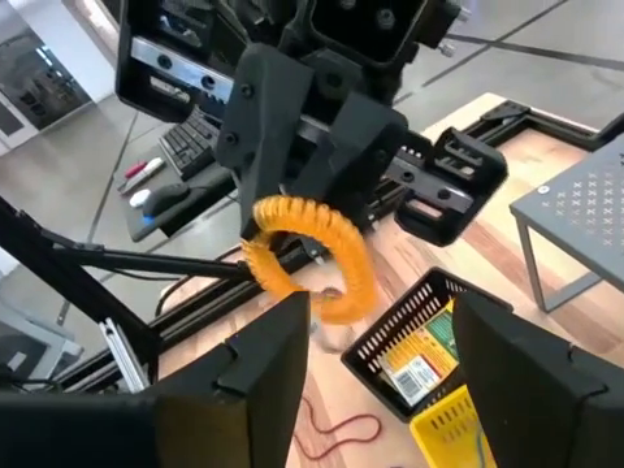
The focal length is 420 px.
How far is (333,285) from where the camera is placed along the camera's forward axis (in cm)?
63.4

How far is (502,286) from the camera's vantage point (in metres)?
0.49

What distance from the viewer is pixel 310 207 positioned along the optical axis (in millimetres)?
123

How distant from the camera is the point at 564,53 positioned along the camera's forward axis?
8.133 feet

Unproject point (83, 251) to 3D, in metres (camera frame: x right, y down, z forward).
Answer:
(-0.310, 0.024, 0.599)

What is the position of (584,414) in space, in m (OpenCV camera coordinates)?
(0.037, 0.024, 0.054)

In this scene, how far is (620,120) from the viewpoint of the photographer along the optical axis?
0.54m

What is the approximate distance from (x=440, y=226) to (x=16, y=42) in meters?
5.68

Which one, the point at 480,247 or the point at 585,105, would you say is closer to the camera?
the point at 480,247

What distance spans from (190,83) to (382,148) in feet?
0.30

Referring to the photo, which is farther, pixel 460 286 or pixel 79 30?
pixel 79 30

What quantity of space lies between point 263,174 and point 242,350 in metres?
0.08

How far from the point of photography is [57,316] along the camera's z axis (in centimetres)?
305.9

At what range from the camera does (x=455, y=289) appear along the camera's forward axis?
470 millimetres

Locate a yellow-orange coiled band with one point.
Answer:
(315, 260)

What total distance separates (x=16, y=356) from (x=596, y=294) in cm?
173.5

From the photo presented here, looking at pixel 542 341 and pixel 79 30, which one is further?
pixel 79 30

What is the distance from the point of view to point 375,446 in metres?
0.42
